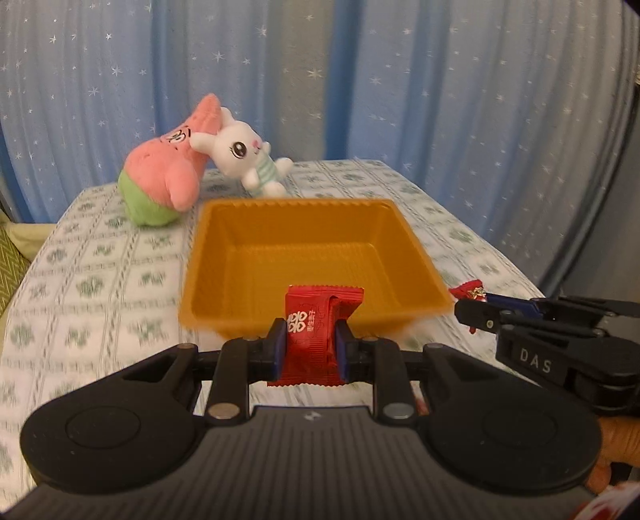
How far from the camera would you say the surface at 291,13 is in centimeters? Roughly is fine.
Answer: 52 cm
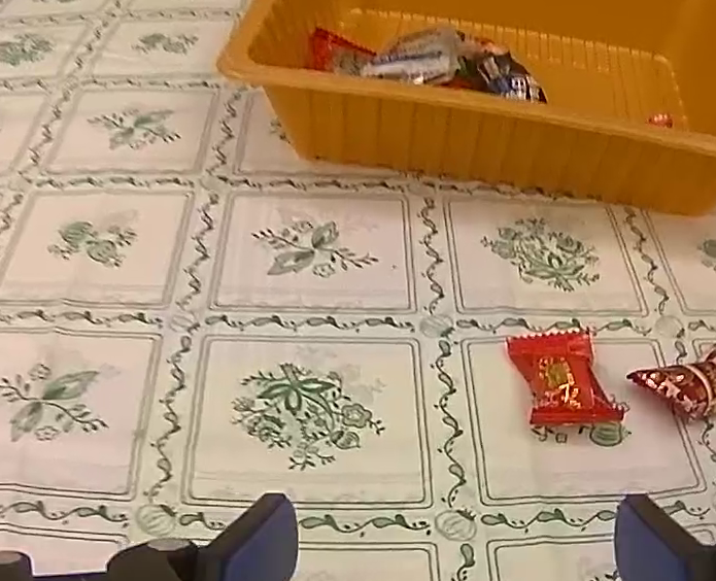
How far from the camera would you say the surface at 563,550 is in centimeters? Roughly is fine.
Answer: 24 cm
